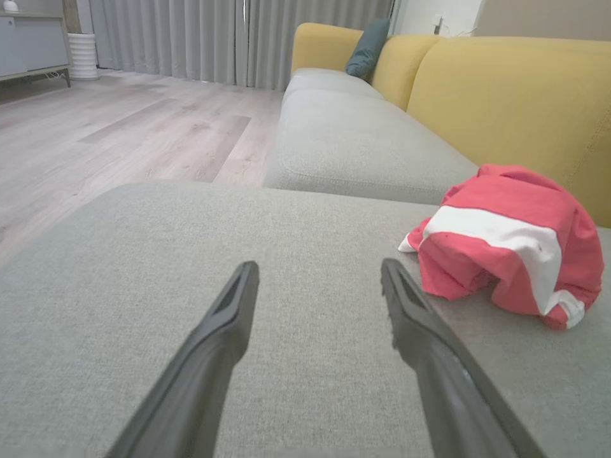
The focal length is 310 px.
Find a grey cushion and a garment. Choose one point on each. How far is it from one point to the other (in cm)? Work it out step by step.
Grey cushion: pixel (353, 150), depth ~ 72.0 cm
Garment: pixel (509, 233), depth ~ 22.8 cm
Offset across the image ~ 21.5 cm
Depth offset = 72.0 - 22.8 = 49.2 cm
Total distance = sqrt(offset across the image**2 + depth offset**2) = sqrt(21.5**2 + 49.2**2) = 53.7 cm
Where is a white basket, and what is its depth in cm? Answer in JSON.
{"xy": [81, 40], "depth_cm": 248.5}
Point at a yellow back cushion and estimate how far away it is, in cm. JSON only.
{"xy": [596, 112], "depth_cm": 56.7}
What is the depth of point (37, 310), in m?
0.239
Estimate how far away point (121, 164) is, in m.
1.333
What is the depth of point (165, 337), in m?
0.228
